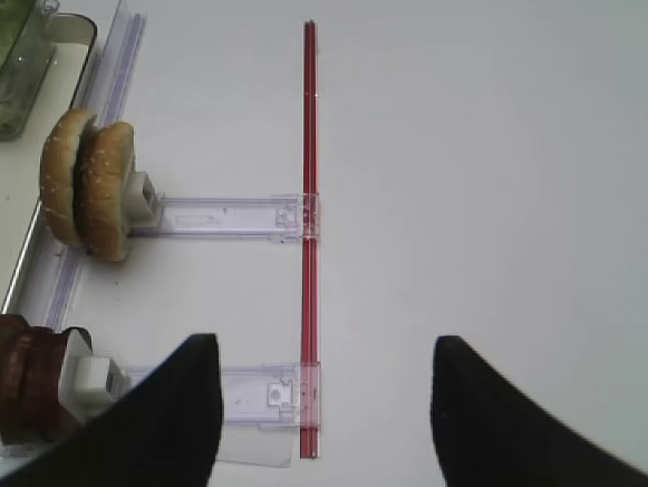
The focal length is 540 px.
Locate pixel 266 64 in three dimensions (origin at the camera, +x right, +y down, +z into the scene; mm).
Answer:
(-53, -164, 494)

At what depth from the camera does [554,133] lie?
460 mm

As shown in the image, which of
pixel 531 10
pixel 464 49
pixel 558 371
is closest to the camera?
pixel 558 371

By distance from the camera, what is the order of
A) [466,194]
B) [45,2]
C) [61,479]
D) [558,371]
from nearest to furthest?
[61,479] < [558,371] < [466,194] < [45,2]

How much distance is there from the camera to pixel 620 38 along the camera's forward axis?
20.88 inches

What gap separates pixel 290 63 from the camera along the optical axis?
1.627 ft

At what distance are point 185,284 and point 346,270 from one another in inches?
4.38

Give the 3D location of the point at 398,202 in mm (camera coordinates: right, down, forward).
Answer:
(57, -31, 417)

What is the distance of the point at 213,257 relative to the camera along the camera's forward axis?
0.386 m

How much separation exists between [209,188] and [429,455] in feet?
0.797

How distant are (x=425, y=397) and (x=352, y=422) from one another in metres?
0.048

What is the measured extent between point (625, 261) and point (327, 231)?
216 mm

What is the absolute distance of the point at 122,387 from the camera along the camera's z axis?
1.077ft

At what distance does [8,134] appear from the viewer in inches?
16.94

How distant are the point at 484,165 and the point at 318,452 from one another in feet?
0.839

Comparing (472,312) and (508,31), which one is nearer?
(472,312)

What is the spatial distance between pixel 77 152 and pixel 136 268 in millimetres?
93

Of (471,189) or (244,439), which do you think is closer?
(244,439)

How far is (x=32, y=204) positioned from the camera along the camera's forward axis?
0.403 metres

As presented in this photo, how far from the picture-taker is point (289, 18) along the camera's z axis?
52.9 cm

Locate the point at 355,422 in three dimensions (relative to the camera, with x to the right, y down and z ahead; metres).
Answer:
(0.019, 0.107, 0.331)

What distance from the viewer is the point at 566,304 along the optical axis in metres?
0.377

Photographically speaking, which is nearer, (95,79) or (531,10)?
(95,79)
